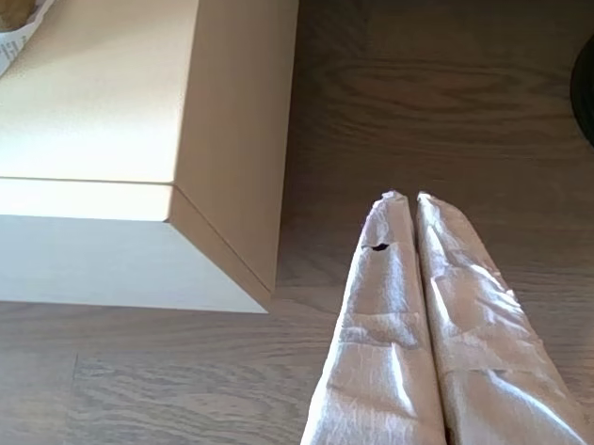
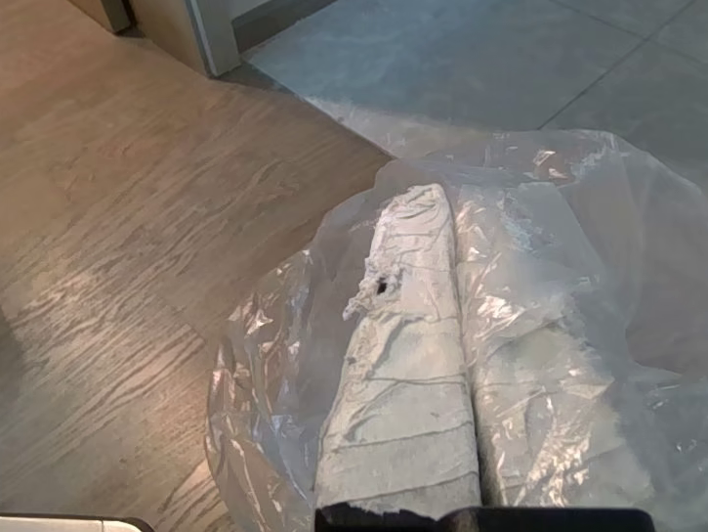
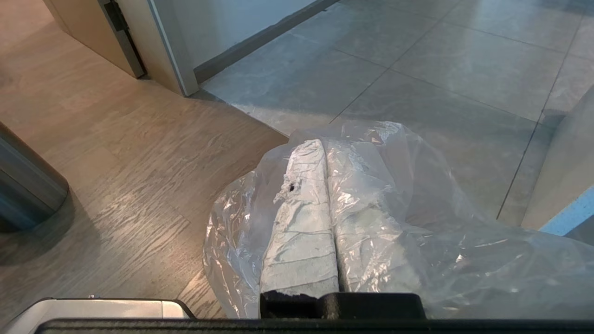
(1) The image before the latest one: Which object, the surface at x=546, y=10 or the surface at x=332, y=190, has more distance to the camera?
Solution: the surface at x=546, y=10
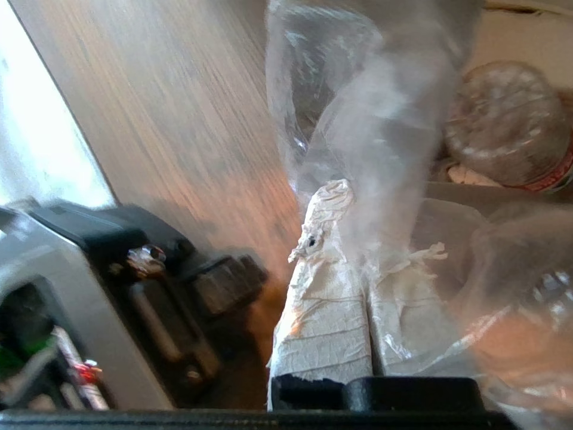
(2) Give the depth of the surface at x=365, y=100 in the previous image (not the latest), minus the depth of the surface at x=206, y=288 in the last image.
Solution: 711mm
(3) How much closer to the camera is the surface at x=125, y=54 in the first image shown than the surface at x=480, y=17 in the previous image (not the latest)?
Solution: 1369mm
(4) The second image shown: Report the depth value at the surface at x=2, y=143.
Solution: about 1204mm
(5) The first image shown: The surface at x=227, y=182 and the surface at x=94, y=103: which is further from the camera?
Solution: the surface at x=227, y=182
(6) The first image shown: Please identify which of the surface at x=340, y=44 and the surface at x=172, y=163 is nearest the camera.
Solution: the surface at x=172, y=163
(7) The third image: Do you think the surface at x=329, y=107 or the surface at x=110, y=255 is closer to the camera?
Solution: the surface at x=110, y=255
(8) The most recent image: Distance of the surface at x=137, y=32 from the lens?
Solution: about 693mm
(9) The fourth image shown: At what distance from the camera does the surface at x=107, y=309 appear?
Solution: about 429mm
